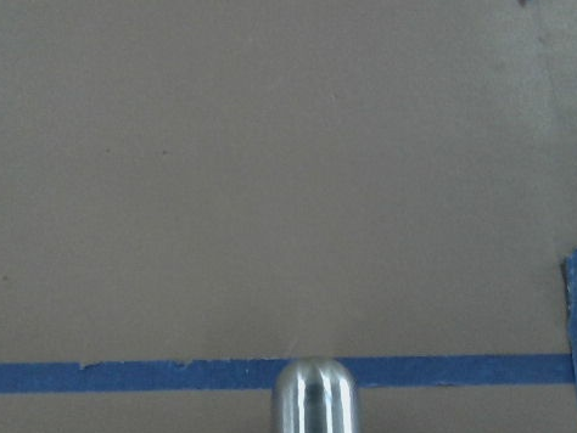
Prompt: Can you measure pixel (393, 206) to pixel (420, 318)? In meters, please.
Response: about 0.041 m

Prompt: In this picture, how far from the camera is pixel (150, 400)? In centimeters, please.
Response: about 18.4 cm

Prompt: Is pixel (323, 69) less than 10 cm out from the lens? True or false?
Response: false

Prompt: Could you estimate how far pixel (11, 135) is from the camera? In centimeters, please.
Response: about 21.5 cm

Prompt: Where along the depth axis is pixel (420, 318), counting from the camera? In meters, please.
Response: about 0.194 m

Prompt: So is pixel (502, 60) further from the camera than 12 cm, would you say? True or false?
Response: true

